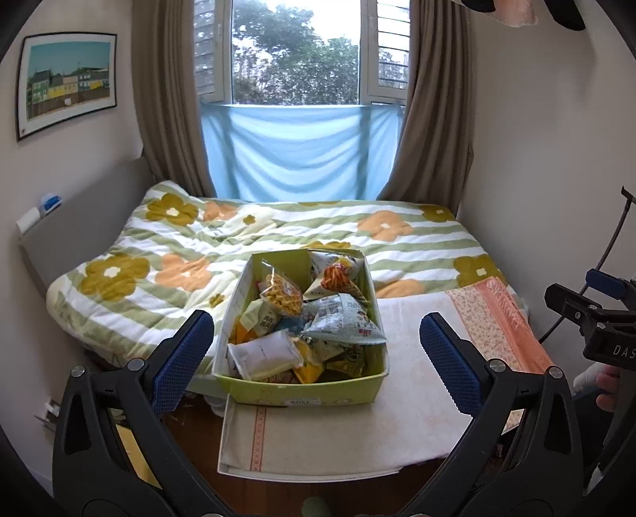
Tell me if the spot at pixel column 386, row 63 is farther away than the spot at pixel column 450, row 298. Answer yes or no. Yes.
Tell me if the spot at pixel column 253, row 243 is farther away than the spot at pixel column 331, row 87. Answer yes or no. No.
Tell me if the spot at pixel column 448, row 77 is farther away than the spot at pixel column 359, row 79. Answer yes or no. No.
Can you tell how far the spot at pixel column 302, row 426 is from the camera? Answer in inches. 12.8 inches.
